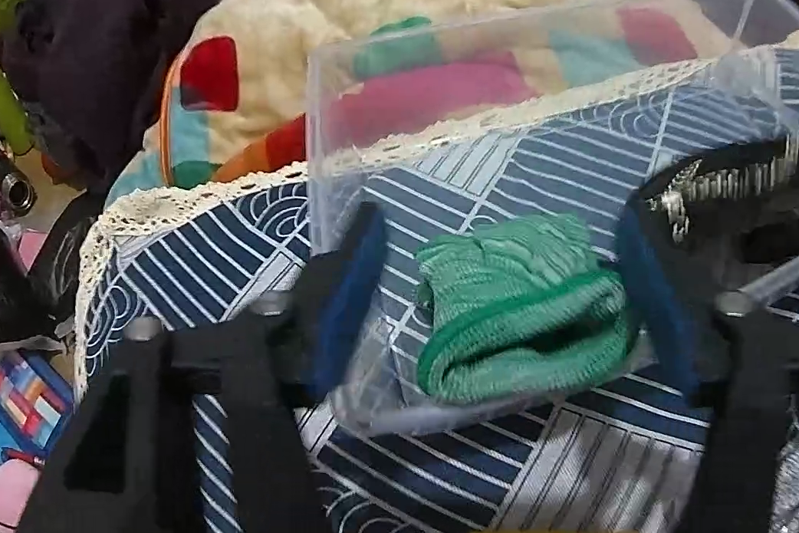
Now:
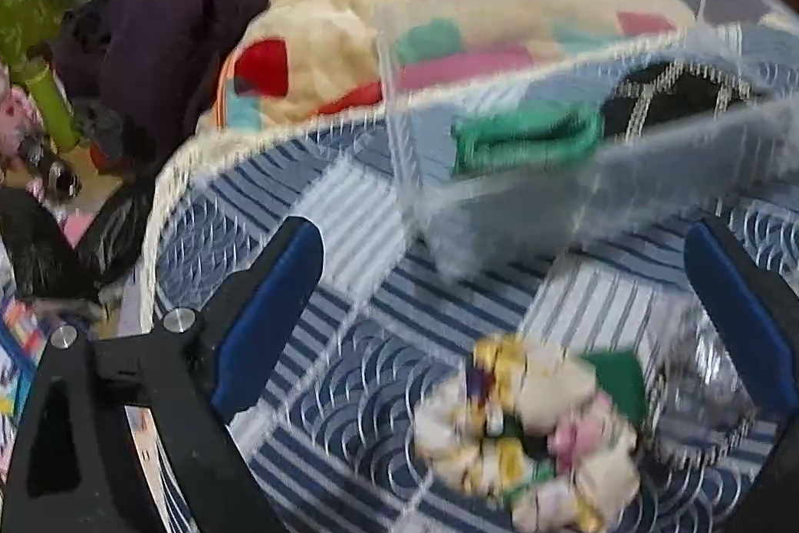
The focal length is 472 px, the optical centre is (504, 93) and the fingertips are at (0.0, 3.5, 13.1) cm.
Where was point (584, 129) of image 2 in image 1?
[612, 327]
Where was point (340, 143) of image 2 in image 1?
[280, 212]
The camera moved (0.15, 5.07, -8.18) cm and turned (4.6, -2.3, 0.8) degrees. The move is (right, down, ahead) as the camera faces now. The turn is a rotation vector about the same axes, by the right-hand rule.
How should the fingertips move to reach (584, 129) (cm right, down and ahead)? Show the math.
In image 1: (612, 327)
Lens distortion: large, but it mostly cancels out here
With the camera's turn undone = (612, 327) rotated by (-4.6, 2.3, -0.8) degrees = (641, 377)
Shift in y = 377 - 129 = 248 px
Pixels from centre = 377 - 93 = 284 px
Depth = (focal length * move down - pixels from centre * move ahead) / shift = (472 * 5.07 - 284 * (-8.18)) / 248 = (2393.04 - (-2323.12)) / 248 = 4716.16 / 248 = 19.0 cm
Right of the camera = (x - centre x) * depth / focal length = (584 - 504) * 19.0 / 472 = 3.2 cm
Down from the camera = (y - centre y) * depth / focal length = (129 - 93) * 19.0 / 472 = 1.4 cm
From the fingertips = (right, down, depth) - fingertips = (3.2, 1.4, 19.0) - (0.0, 3.5, 13.1) = (3.2, -2.1, 5.9) cm
Between the fingers? no
